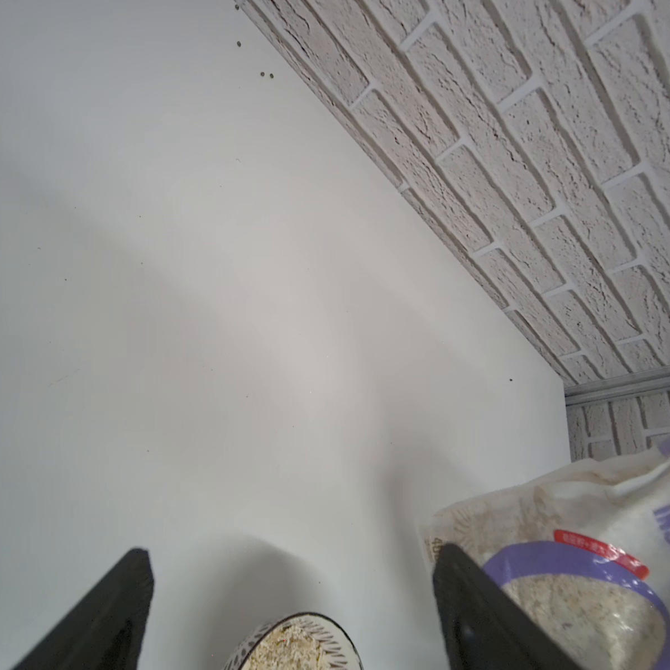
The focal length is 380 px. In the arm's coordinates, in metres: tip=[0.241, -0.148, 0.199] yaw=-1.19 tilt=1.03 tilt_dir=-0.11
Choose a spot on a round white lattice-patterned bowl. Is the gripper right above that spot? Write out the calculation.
Round white lattice-patterned bowl: pixel (329, 638)
Going straight down, the gripper lands at: (112, 527)
Error right in the picture ~ 0.135 m
Error up in the picture ~ -0.065 m
Picture right, in the arm's axes = (cos(yaw), sin(yaw)) = (cos(-1.19), sin(-1.19)) = (0.372, -0.928)
Picture up, in the arm's axes = (-sin(yaw), cos(yaw)) = (0.928, 0.372)
Move = error right * picture right + error up * picture up = 0.135 * (0.372, -0.928) + (-0.065) * (0.928, 0.372) = (-0.010, -0.149) m
Goal = tip + move = (0.241, -0.148) + (-0.010, -0.149) = (0.231, -0.297) m
Length of the move = sqrt((-0.010)**2 + (-0.149)**2) = 0.149 m
Lined up (within 0.02 m)? 0.149 >= 0.02, so no
